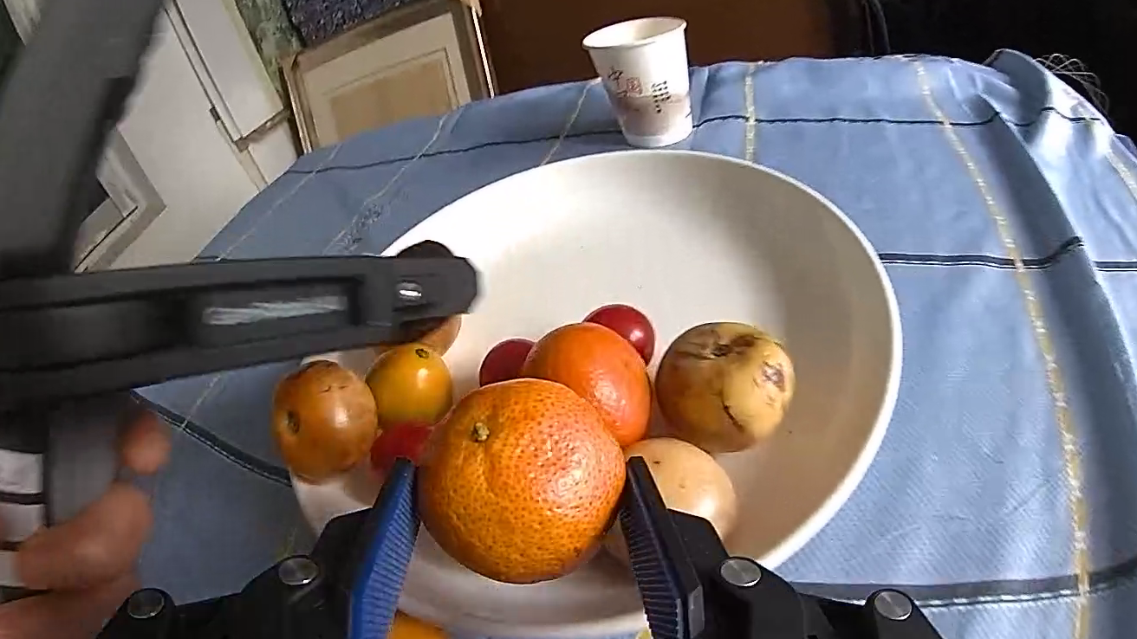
If a loop walks image rows from top to bottom, which of the tan round fruit located at x=727, y=380 or the orange fruit located at x=520, y=481 does it hit first?
Answer:
the tan round fruit
Suppose someone exchanges the positions of the orange fruit located at x=520, y=481 and the tan round fruit located at x=727, y=380; where would the tan round fruit located at x=727, y=380 sit relative to the orange fruit located at x=520, y=481 in the photo, left or right?
Answer:
left
After a horizontal flip of the picture, which one should I tell a viewer is the rightmost, the orange fruit located at x=520, y=481 or the tan round fruit located at x=727, y=380?
Answer:
the orange fruit
If the camera may only move in a straight line, which of the orange fruit located at x=520, y=481 or the tan round fruit located at x=727, y=380 is the longer trip to bump?
Answer:
the tan round fruit
